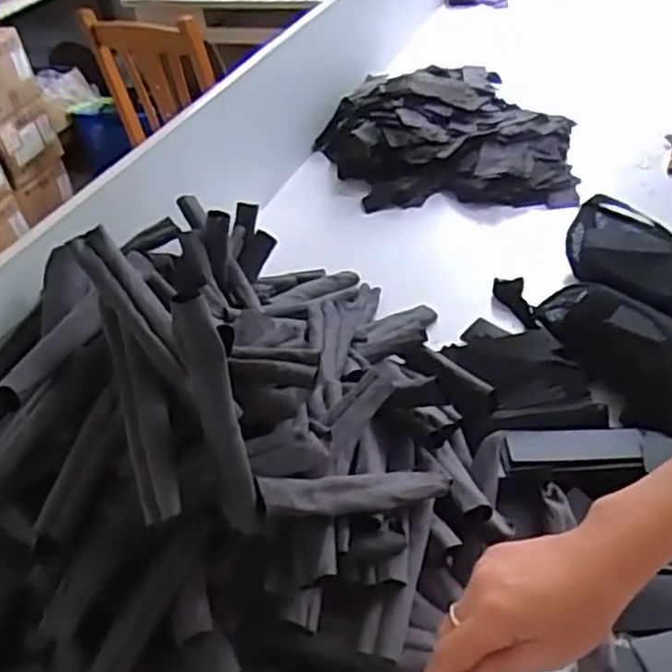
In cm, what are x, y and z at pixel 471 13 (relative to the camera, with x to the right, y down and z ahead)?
(40.3, -95.8, 207.0)

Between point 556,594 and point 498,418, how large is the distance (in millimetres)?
392

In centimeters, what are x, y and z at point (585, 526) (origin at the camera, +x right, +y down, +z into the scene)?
(15.6, 11.9, 44.1)

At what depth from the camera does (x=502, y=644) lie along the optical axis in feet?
1.342

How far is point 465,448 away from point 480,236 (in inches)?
22.97

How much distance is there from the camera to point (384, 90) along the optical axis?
1.473 m

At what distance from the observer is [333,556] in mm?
559

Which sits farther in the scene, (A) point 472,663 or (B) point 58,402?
(B) point 58,402

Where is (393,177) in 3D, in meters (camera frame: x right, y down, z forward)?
(0.108, -0.296, 1.306)

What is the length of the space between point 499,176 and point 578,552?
0.953 metres

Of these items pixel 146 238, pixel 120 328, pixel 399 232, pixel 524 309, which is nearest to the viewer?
pixel 120 328

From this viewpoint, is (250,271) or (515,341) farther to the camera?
(250,271)

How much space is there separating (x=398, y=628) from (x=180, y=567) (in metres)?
0.188

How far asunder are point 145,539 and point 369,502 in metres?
0.182

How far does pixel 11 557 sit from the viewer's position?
599mm

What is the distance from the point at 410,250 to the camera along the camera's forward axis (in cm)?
125.5

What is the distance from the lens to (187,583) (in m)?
0.560

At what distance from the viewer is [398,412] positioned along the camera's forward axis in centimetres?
70.2

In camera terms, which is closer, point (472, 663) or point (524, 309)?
point (472, 663)

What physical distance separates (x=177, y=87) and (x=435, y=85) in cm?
75.4

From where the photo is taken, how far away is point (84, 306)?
59.9 cm

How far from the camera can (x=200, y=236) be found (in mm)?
867

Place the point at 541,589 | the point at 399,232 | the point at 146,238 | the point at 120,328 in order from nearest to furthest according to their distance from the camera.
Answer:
the point at 541,589, the point at 120,328, the point at 146,238, the point at 399,232
